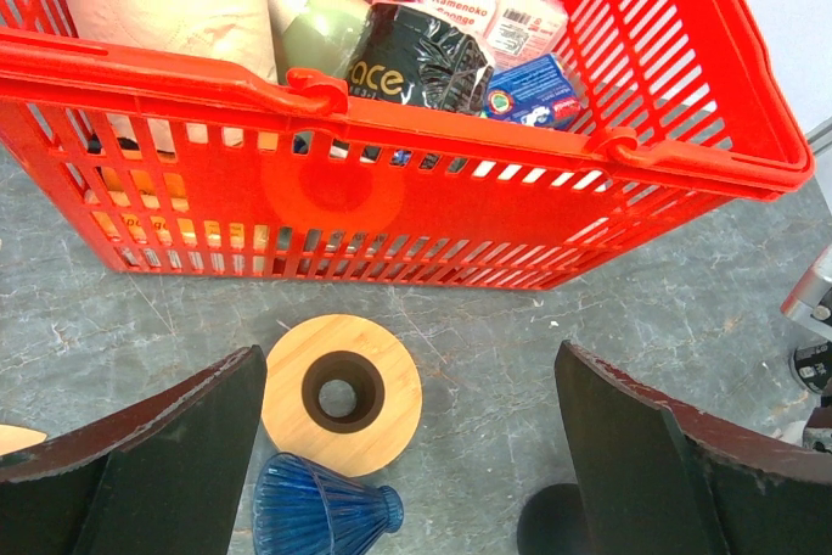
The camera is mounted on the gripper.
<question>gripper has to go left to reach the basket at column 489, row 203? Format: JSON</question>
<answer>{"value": false}</answer>
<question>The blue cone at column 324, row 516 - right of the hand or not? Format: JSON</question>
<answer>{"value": false}</answer>
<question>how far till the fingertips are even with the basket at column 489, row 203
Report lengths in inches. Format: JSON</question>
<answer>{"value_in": 6.4}</answer>
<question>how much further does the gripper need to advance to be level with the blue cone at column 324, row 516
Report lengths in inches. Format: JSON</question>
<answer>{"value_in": 0.5}</answer>
